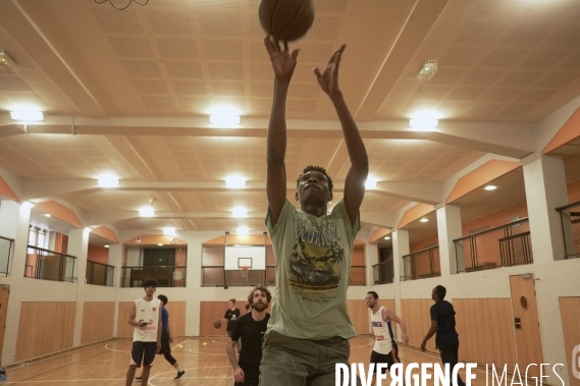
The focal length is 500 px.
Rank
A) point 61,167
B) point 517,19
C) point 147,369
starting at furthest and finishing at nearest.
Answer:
point 61,167
point 147,369
point 517,19

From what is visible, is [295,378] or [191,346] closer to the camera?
[295,378]

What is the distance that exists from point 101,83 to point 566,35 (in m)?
6.62

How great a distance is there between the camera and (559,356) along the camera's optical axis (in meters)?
8.84

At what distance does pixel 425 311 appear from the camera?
1537 cm

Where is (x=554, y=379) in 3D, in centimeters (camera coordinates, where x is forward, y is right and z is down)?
(893, 477, 337)

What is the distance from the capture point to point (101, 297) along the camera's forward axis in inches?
774

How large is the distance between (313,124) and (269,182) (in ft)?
23.1

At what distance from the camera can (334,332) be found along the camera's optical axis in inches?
81.2

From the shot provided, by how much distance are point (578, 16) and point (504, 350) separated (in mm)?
7527

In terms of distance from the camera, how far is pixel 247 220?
20.1 metres

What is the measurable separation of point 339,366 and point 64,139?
9.73 m

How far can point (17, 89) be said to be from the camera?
796cm

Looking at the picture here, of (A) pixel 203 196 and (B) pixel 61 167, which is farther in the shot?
(A) pixel 203 196

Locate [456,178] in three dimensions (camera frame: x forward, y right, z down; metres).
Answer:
(13.23, 4.45, -0.38)

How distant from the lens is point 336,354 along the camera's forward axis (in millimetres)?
2066

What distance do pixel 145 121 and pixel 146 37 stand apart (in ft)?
8.81

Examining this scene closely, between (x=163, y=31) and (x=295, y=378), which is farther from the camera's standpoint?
(x=163, y=31)

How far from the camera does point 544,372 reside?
9.22m

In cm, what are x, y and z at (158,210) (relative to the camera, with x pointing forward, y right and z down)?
(1802, -476, 63)

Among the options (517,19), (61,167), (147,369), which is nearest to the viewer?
(517,19)

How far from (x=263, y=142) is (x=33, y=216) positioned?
971 cm

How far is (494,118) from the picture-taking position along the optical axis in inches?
366
